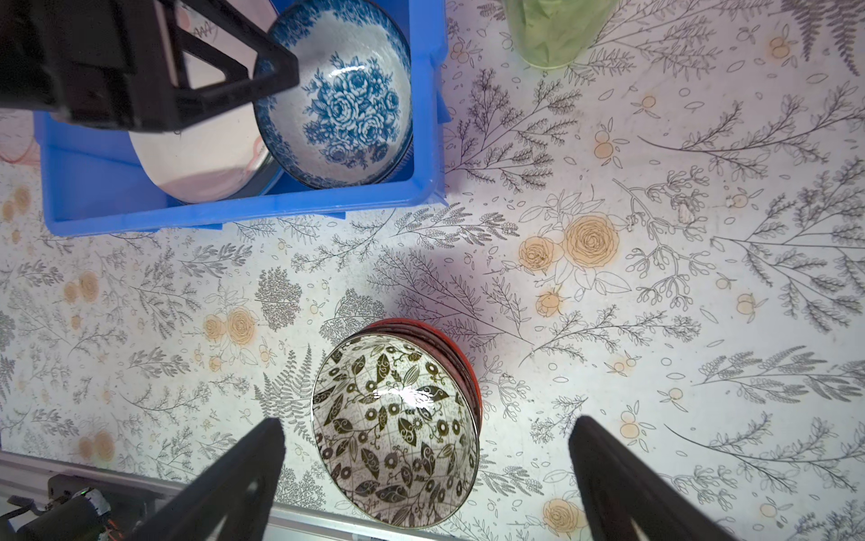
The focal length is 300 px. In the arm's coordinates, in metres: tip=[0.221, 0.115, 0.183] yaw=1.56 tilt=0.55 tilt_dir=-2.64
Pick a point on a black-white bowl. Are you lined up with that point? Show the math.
Black-white bowl: at (398, 431)
Spot straight below the gripper: (483, 327)
Gap right in the picture: about -0.062 m
Gap up in the picture: about -0.072 m
Picture right, in the arm's axes = (cos(yaw), sin(yaw)) = (cos(1.56), sin(1.56)) = (0.011, 1.000)
Picture up, in the arm's axes = (-sin(yaw), cos(yaw)) = (-1.000, 0.011)
Move = gap right * picture right + gap up * picture up = -0.062 * (0.011, 1.000) + (-0.072) * (-1.000, 0.011) = (0.071, -0.063) m
Target = tip + move = (0.221, 0.115) + (0.071, -0.063) = (0.292, 0.052) m
Length of the move = sqrt(0.071^2 + (-0.063)^2) = 0.095 m
Lined up (within 0.02 m)? 0.095 >= 0.02, so no
